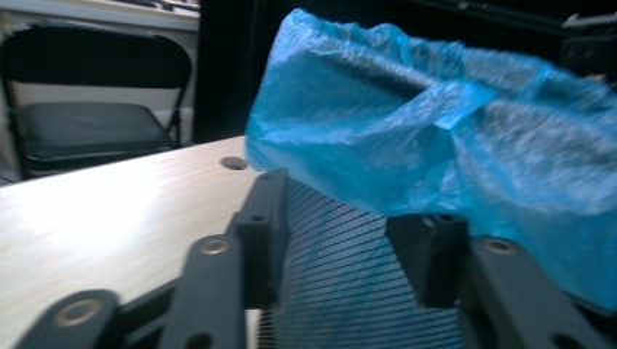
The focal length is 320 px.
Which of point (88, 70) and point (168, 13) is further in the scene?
point (168, 13)

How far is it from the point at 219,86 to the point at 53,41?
0.929m

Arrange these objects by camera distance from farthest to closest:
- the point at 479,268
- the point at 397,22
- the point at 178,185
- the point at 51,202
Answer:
the point at 397,22
the point at 178,185
the point at 51,202
the point at 479,268

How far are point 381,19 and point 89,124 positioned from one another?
1150mm

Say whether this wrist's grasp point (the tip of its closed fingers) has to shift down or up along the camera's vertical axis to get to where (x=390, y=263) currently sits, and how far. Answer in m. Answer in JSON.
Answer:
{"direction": "down", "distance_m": 0.027}

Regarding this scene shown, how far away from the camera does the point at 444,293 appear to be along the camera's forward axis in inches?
3.13

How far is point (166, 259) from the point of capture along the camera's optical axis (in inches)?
13.76

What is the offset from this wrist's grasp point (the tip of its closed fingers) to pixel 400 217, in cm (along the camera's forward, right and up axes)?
(-2.1, 1.7, -0.5)

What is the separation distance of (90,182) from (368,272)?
44.1 centimetres

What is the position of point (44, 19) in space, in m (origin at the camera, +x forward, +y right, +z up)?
(1.178, -0.992, 0.583)

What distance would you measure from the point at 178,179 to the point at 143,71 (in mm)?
589

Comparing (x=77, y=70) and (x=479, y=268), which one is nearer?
(x=479, y=268)

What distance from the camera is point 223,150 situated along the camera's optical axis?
600 mm

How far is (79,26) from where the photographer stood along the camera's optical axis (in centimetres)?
72.0

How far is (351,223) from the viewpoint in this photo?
12.7 cm

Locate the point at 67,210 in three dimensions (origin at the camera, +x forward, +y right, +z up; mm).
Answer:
(376, -289, -42)

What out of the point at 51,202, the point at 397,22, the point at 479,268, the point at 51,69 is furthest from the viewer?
the point at 397,22

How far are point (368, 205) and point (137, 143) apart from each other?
42.93 inches

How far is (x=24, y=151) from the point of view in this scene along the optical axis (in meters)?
0.839

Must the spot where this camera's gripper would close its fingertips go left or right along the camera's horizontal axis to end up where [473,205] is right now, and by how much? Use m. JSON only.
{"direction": "right", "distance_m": 0.033}

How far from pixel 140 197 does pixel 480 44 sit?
1156mm

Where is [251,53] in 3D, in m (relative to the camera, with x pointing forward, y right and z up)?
(1.564, -0.286, 0.605)

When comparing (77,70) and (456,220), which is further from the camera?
(77,70)

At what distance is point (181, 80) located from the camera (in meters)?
1.009

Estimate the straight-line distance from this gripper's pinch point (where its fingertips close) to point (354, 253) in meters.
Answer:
0.032

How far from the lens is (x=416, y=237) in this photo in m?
0.083

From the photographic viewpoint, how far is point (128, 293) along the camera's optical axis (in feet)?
0.996
